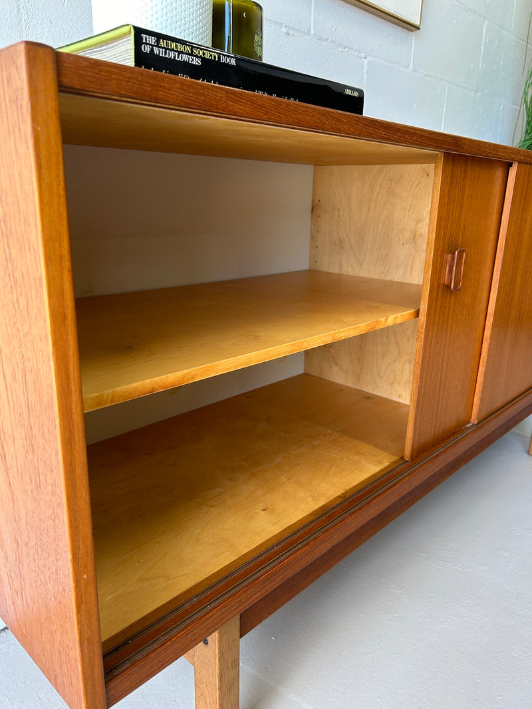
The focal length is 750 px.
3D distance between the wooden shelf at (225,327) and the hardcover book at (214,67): 30.2 cm
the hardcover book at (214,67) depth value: 73.7 cm
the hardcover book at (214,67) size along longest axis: 30.2 cm
